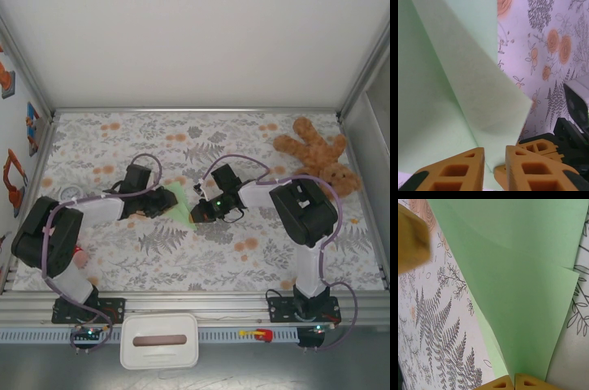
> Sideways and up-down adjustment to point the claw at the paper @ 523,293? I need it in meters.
Move 0.004 m right and 0.043 m up.
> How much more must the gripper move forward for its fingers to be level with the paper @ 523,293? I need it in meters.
The paper @ 523,293 is 0.009 m ahead.
